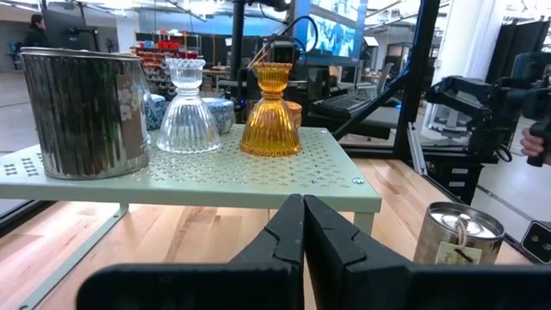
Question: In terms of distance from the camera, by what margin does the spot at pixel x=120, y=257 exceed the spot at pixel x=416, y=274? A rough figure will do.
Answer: 319 millimetres.

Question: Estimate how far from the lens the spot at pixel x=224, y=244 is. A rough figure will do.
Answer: 384 millimetres.

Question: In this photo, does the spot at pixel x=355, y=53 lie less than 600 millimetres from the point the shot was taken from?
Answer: No.

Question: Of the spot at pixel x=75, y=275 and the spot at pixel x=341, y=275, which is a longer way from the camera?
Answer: The spot at pixel x=75, y=275.

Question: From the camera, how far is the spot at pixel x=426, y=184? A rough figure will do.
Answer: 632 millimetres.

